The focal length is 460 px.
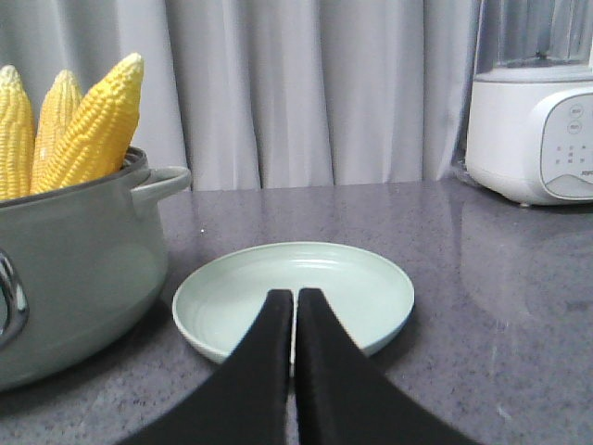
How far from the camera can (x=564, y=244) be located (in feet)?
1.702

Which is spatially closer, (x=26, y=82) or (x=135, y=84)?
(x=135, y=84)

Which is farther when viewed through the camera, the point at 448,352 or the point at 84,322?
the point at 448,352

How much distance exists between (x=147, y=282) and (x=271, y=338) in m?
0.304

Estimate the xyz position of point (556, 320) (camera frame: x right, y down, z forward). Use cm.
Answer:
(20.9, 9.0, 37.5)

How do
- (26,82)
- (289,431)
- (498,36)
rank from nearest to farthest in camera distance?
(289,431) → (498,36) → (26,82)

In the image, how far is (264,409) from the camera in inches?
2.63

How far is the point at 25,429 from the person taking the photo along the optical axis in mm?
288

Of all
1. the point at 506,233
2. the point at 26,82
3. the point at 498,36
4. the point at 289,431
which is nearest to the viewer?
the point at 289,431

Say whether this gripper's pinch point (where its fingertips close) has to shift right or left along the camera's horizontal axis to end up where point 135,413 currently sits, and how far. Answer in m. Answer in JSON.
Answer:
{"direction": "left", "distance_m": 0.104}

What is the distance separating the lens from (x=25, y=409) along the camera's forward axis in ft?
1.004

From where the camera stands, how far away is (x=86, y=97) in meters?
0.335

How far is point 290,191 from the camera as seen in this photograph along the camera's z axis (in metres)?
0.792

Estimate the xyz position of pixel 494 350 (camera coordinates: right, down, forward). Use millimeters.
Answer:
(144, 105, 341)

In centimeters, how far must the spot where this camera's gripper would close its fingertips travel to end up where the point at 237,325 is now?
26.8

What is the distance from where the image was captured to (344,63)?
757mm

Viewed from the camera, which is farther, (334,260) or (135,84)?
(334,260)

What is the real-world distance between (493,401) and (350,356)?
254 mm

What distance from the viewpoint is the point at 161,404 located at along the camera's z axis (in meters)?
0.303

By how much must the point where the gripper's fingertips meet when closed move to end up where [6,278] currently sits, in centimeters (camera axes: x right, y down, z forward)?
(-17.5, 1.2, 15.8)

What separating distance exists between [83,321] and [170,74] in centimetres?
52.4

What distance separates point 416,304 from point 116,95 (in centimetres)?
29.8

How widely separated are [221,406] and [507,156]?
0.632 meters

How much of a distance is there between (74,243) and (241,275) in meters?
0.173

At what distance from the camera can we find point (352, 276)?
0.434 meters

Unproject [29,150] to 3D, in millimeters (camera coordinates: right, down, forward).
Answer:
(-251, -54, 432)

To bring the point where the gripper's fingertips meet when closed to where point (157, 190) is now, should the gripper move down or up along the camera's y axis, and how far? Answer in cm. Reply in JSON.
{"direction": "up", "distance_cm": 4.4}
